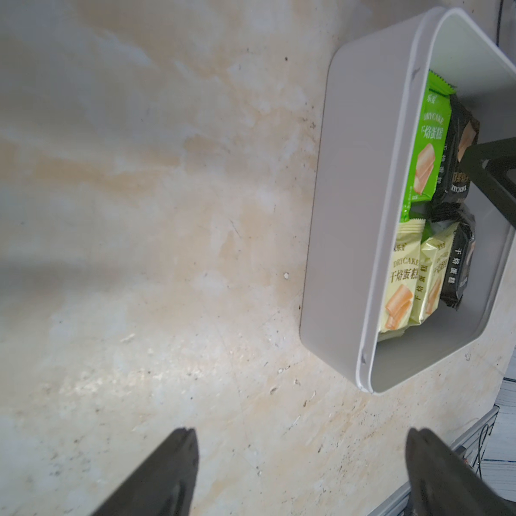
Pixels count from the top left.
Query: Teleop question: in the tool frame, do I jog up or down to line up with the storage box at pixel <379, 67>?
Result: In the tool frame, the vertical direction toward the storage box at pixel <379, 67> is up.
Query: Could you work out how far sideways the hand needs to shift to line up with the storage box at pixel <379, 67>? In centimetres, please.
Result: Roughly 4cm to the right.
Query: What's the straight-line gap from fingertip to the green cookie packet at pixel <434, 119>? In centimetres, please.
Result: It's 19cm.
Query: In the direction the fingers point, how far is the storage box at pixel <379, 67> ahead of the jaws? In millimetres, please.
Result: Roughly 93mm.
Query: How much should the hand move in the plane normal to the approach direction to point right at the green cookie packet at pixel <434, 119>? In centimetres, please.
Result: The gripper should go 9cm to the right and 8cm up.
